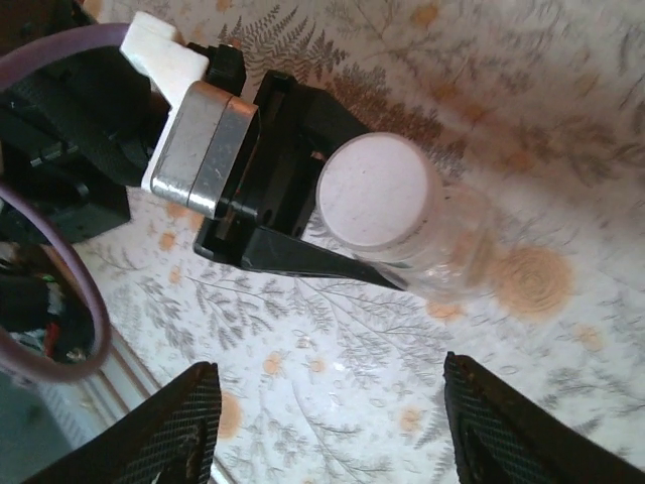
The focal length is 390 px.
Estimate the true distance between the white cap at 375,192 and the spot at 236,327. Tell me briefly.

Estimated: 25.3 centimeters.

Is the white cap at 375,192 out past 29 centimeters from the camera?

No.

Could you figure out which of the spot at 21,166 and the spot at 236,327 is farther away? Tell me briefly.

The spot at 236,327, by depth.

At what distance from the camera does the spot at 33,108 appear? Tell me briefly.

17.2 centimeters.

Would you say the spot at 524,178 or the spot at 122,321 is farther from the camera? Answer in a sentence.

It's the spot at 122,321.

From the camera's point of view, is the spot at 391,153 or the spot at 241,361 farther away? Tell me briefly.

Farther: the spot at 241,361

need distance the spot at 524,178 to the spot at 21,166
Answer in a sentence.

It comes to 29.7 centimeters.

